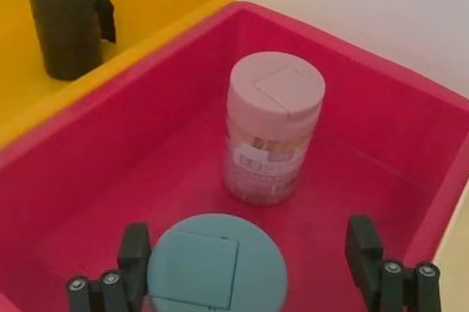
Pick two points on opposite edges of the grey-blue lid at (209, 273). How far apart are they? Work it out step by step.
Physical size ~ 4.7 cm
Endpoints: (148, 281), (284, 265)
Apparent size = sqrt((284 - 148)**2 + (281 - 265)**2) = 137 px
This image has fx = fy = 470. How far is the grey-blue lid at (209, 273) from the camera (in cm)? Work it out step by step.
Depth = focal length * physical size / apparent size = 470 * 4.7 / 137 = 16.1 cm
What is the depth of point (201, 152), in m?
0.308
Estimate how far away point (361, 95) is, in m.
0.286
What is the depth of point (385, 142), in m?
0.295
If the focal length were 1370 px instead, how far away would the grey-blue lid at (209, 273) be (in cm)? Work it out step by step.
Depth = focal length * physical size / apparent size = 1370 * 4.7 / 137 = 47.0 cm
